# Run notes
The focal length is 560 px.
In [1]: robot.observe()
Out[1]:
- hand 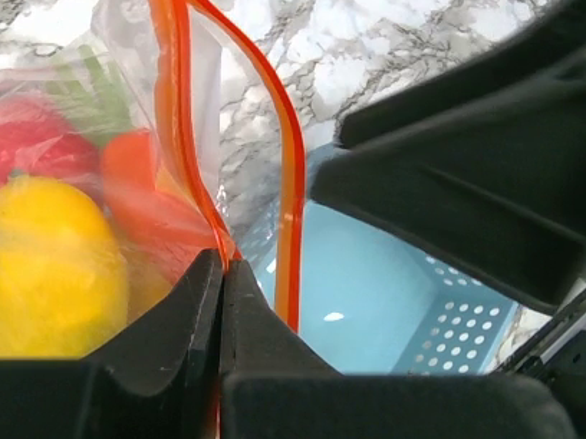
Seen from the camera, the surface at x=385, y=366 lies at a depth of 0.51 m.
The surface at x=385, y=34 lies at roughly 0.54 m from the camera.
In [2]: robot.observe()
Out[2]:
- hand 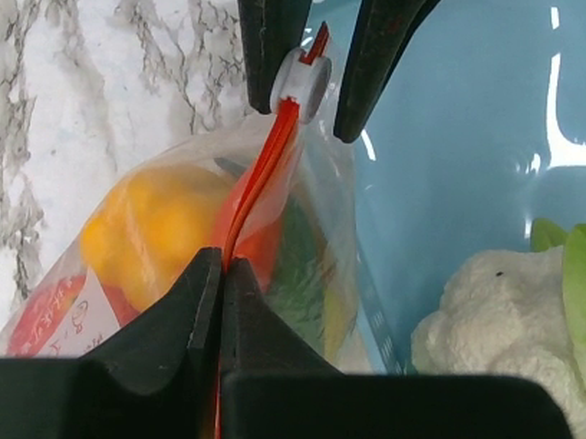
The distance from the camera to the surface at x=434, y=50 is 0.35 m.
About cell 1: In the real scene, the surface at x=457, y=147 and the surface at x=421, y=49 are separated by 0.44 m, point to point.
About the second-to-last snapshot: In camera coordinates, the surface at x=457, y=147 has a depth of 0.16 m.
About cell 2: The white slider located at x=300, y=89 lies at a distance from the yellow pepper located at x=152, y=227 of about 0.12 m.
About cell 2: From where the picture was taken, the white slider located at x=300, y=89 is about 0.12 m away.
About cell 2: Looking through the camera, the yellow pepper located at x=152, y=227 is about 0.22 m away.
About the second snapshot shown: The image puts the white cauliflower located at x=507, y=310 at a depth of 0.24 m.
